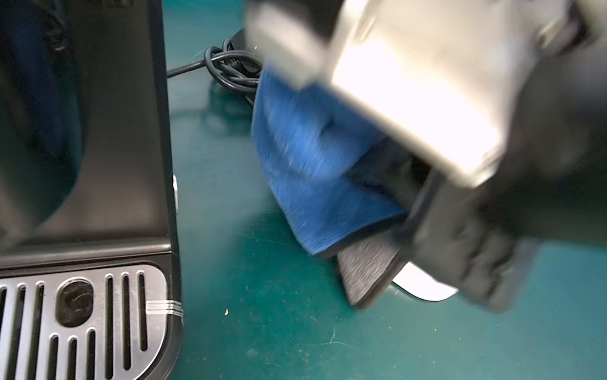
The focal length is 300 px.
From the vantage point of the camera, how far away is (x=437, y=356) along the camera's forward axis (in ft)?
0.75

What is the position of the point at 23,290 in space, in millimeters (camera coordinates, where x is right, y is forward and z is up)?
(-160, 149, -53)

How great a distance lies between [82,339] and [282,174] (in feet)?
0.45

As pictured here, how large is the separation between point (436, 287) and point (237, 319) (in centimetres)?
16.7

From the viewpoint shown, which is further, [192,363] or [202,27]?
[202,27]

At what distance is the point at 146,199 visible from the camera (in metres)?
0.16

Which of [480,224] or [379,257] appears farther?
[379,257]

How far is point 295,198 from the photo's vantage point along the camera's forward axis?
0.522 feet

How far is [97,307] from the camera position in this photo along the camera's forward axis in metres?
0.15

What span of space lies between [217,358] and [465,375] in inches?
7.37

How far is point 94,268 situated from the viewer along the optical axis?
6.47 inches

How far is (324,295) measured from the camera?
223 mm

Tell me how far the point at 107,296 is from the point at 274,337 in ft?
0.36

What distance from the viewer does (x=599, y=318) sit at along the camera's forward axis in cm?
31.1

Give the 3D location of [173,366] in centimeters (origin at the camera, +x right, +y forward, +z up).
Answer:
(-7.9, 16.3, -10.0)

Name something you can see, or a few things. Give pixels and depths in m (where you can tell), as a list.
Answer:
- coiled power cord (231,68)
- fluffy blue cloth (309,160): 0.142 m

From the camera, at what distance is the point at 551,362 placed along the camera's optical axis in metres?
0.26

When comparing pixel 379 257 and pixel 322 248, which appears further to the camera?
pixel 379 257
